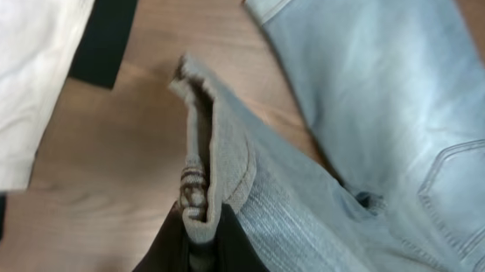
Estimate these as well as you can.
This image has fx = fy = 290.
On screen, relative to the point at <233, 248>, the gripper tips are higher.
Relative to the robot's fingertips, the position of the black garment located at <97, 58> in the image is higher.
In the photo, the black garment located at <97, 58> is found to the left of the gripper.
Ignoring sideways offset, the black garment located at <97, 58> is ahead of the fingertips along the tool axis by 0.24 m.
